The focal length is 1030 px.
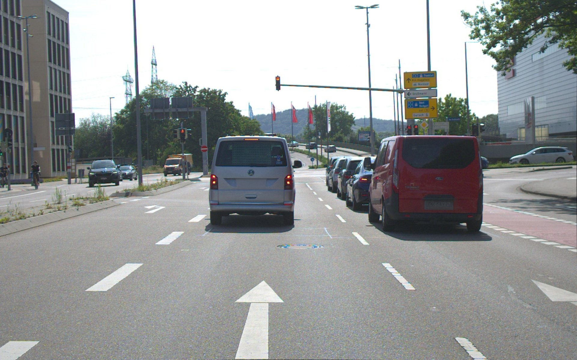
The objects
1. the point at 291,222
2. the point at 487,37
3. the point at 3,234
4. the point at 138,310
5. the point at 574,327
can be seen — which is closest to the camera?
the point at 574,327

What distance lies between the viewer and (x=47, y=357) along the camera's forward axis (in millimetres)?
7730

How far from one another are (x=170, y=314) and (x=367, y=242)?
856 cm

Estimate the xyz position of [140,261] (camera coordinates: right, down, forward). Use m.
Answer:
(-2.09, 1.21, 14.71)

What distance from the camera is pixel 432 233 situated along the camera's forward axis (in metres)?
19.9

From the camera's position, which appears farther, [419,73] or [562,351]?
[419,73]

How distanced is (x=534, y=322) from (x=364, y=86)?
5318 centimetres

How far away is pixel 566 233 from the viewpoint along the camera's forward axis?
20.3 m

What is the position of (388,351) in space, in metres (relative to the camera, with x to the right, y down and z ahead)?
(0.79, 1.35, 8.00)

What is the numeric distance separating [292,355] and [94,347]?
5.16ft

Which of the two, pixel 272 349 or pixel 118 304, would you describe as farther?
pixel 118 304

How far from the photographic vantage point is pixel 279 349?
807cm

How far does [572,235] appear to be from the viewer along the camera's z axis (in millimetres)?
19503

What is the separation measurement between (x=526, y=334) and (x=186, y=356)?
2.97m

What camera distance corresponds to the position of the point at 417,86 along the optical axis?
2439 inches

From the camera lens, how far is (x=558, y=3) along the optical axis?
3558 centimetres

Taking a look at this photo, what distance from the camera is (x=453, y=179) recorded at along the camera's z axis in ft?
66.7

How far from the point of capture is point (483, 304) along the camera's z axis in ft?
35.0

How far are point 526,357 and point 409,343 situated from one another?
99 centimetres

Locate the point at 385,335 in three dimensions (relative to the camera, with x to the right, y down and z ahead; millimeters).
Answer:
(838, 1345, 8749)

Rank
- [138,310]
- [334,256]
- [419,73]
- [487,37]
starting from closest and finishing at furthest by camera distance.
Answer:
[138,310] < [334,256] < [487,37] < [419,73]

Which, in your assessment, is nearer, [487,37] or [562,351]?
[562,351]

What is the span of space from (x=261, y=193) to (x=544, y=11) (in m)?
18.9
